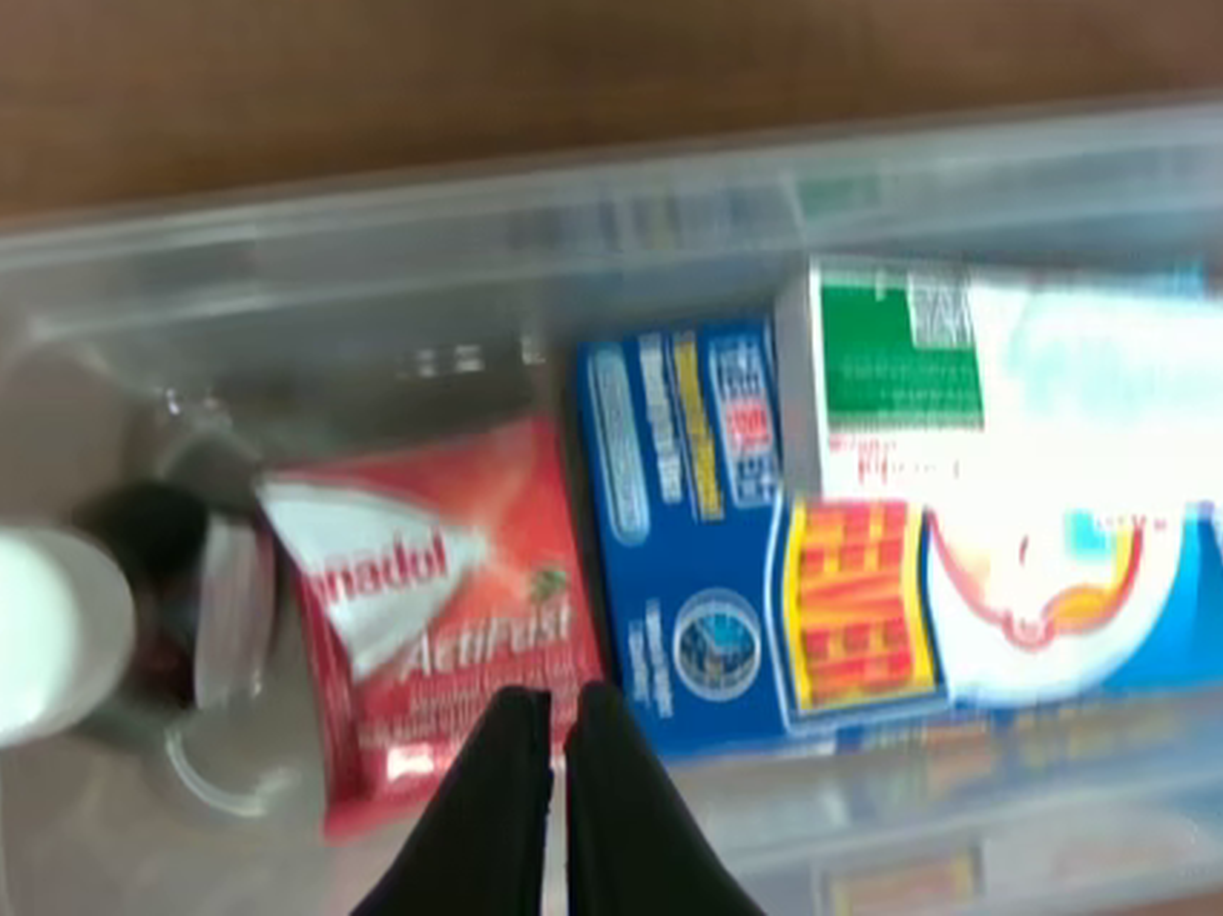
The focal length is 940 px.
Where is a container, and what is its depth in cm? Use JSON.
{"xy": [196, 343], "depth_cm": 20.8}
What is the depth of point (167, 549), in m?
0.171
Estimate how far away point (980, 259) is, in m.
0.212
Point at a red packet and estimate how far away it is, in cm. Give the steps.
Position in the image: (426, 529)
Endpoints: (311, 651), (587, 597)
Apparent size = sqrt((587 - 311)^2 + (651 - 597)^2) = 281 px
Actual size: about 6.1 cm
Distance = focal length * actual size / apparent size = 940 * 6.1 / 281 = 20.4 cm
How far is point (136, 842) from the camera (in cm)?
22.6
